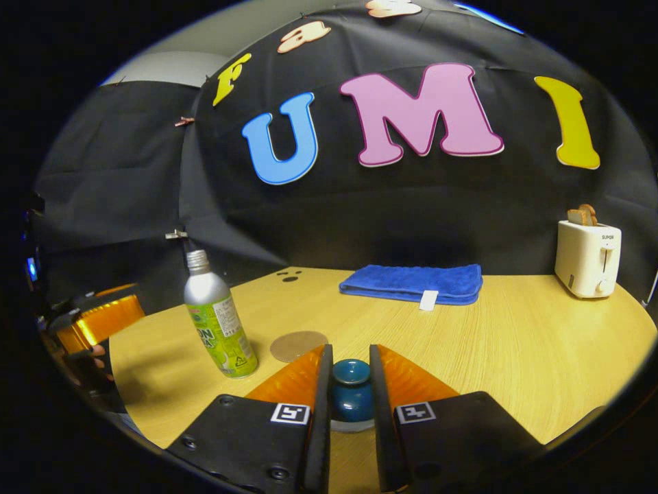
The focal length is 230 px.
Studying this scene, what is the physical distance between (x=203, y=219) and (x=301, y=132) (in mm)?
764

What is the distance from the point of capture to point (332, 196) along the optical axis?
666 millimetres

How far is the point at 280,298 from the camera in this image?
58.5 centimetres

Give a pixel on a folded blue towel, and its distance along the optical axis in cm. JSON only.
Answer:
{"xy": [413, 283], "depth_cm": 50.4}

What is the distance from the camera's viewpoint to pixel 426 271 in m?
0.560

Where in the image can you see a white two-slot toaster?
(587,257)

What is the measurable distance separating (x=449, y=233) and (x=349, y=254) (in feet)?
1.083

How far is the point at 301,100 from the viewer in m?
0.598

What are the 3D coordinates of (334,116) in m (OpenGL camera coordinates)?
(0.007, 0.450, -0.564)

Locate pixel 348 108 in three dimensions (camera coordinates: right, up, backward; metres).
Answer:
(0.046, 0.466, -0.531)

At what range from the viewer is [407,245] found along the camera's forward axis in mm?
593

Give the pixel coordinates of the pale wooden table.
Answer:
[526, 343]

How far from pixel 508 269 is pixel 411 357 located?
1.377 ft

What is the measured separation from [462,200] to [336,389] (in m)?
0.536

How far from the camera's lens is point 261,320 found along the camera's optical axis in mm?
454

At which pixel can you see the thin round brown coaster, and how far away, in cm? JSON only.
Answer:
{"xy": [298, 345], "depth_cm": 33.8}

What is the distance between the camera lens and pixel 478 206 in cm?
44.0

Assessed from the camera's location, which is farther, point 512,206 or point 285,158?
point 285,158

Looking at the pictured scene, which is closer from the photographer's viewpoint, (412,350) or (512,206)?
(412,350)

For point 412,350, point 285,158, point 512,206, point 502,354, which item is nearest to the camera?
point 502,354

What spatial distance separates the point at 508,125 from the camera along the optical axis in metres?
0.306
